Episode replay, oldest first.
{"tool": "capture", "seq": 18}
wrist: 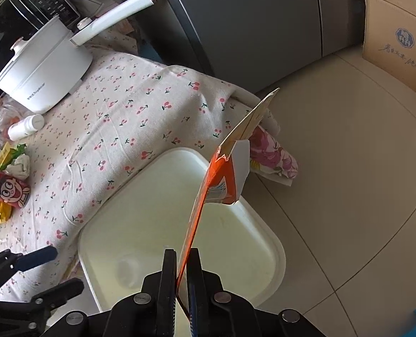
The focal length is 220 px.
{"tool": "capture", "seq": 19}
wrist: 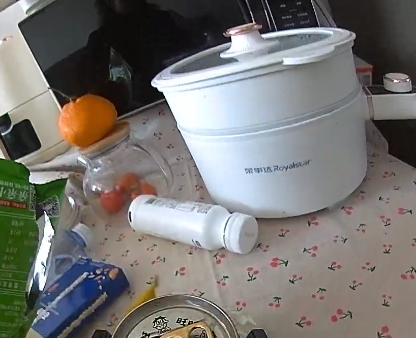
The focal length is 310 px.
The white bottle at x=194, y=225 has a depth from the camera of 0.32 m.
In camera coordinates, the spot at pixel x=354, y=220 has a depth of 0.31 m.
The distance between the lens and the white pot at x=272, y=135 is 0.28 m.
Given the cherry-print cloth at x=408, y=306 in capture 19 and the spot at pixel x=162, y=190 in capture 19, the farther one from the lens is the spot at pixel x=162, y=190 in capture 19.
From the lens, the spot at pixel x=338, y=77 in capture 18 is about 0.61 m away.
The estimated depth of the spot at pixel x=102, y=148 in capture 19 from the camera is 0.42 m.
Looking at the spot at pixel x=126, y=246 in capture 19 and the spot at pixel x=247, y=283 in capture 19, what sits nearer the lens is the spot at pixel x=247, y=283 in capture 19.
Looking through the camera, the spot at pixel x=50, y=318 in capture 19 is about 0.27 m away.
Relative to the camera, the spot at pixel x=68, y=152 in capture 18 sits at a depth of 0.30 m.
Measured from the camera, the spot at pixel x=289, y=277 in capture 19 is 0.27 m away.
